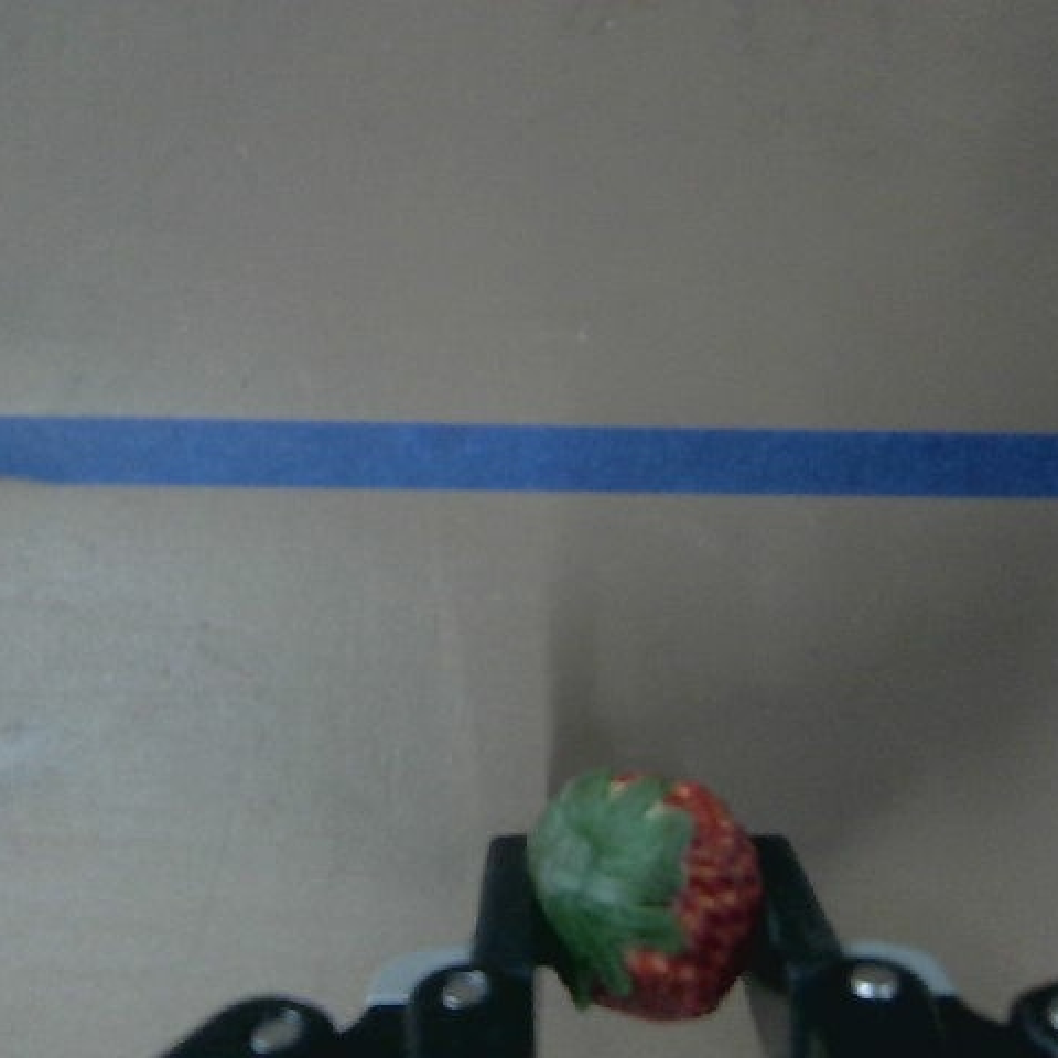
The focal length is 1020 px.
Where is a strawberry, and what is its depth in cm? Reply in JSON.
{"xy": [649, 887], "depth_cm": 13.1}
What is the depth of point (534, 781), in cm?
16.3
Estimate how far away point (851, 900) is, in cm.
16.8
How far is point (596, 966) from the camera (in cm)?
13.2
